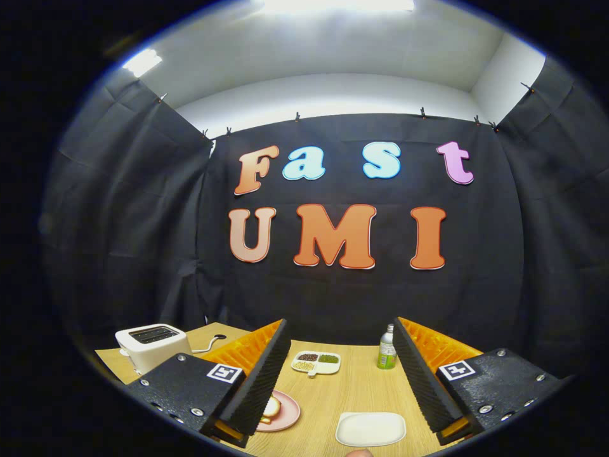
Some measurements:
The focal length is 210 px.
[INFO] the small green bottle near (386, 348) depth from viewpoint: 48.4 cm.
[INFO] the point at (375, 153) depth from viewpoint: 98.4 cm.
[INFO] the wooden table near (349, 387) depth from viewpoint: 39.7 cm.
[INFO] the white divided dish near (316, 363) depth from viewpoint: 54.6 cm.
